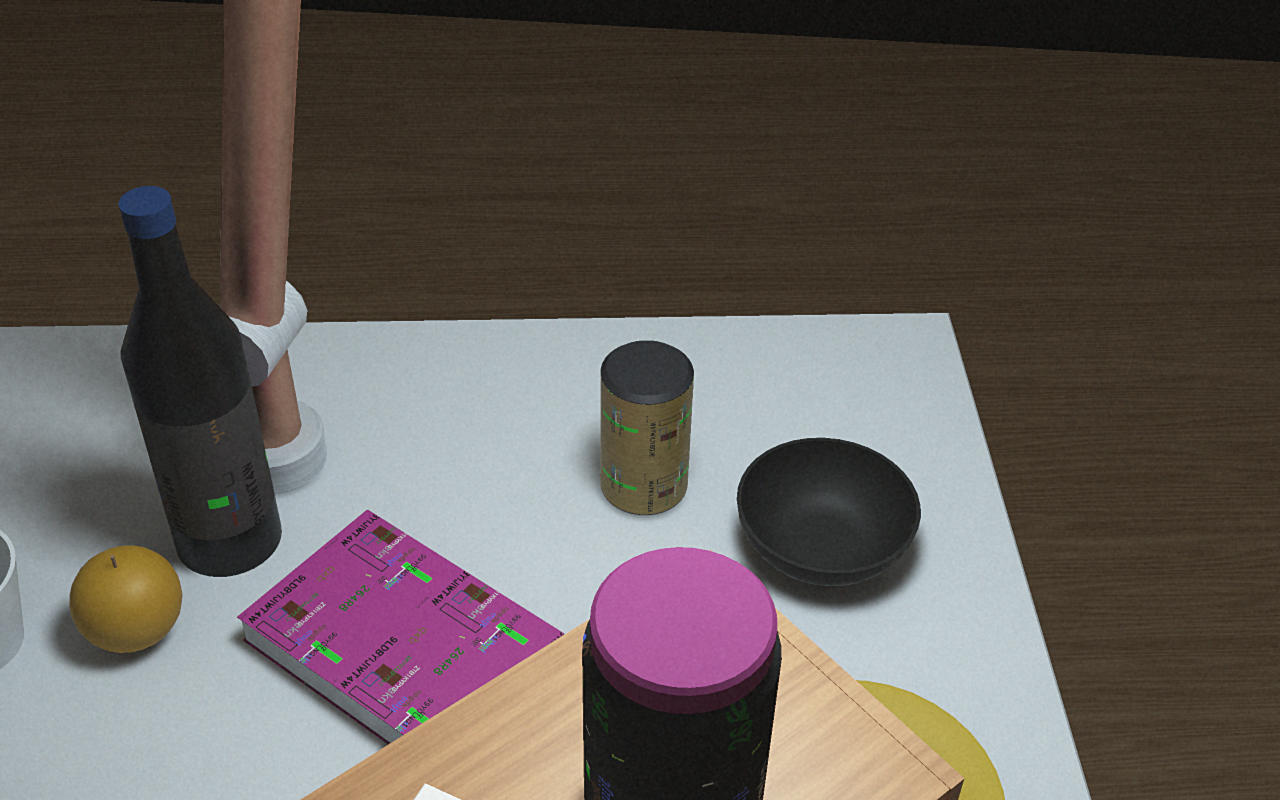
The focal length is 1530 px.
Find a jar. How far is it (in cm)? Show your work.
Location: (679, 680)
Opposite edges: (582, 673), (779, 673)
Span in pixels = 779 − 582 = 197 px
True span ≈ 7.3 cm
Distance = focal length × true span / span in pixels = 1530 × 7.3 / 197 = 56.7 cm
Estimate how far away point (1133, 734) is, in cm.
202.7
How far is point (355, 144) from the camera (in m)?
2.987
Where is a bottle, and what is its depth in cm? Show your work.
Location: (194, 403)
Opposite edges: (132, 396), (246, 364)
Span in pixels = √((246 − 132)² + (396 − 364)²) = 118 px
True span ≈ 7.3 cm
Distance = focal length × true span / span in pixels = 1530 × 7.3 / 118 = 94.7 cm
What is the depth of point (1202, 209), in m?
2.881
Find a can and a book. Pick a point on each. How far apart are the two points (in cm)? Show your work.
Can: pixel (645, 426), depth ≈ 107.3 cm
Book: pixel (390, 628), depth ≈ 102.8 cm
Offset across the image ≈ 21.8 cm
Depth offset = 107.3 − 102.8 = 4.5 cm
Distance = √(offset across the image² + depth offset²) = √(21.8² + 4.5²) = 22.3 cm
